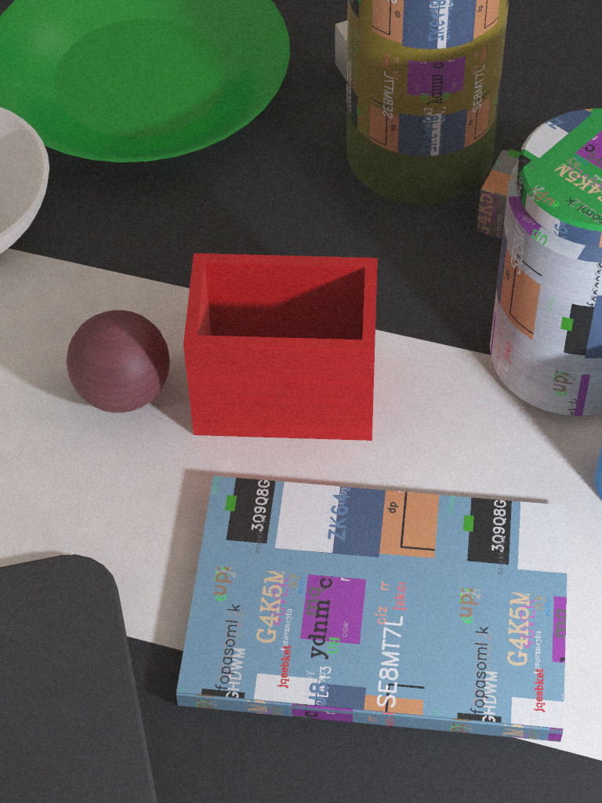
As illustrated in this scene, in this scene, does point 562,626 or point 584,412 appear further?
point 584,412

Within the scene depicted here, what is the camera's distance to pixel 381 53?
36.91 inches

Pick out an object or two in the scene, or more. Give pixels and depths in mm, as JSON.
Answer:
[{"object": "book", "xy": [380, 608], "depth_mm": 846}, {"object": "plate", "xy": [139, 72], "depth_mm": 1085}]

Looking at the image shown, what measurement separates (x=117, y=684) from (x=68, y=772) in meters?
0.049

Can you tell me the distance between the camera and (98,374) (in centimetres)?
89.4

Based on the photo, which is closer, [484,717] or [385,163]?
[484,717]

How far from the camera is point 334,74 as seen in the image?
108.7 centimetres

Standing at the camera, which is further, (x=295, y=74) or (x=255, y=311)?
(x=295, y=74)

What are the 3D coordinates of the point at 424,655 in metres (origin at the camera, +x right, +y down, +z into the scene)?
(0.059, 0.121, 0.830)

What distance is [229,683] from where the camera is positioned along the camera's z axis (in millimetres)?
823

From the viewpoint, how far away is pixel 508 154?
993mm

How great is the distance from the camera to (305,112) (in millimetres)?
1067

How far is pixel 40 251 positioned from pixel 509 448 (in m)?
0.297

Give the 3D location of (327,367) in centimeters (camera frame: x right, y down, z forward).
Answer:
(1.3, -1.7, 87.0)

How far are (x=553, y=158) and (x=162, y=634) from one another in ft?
0.983

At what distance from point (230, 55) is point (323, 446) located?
301 mm

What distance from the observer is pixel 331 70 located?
3.572ft

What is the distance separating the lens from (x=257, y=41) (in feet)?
3.556
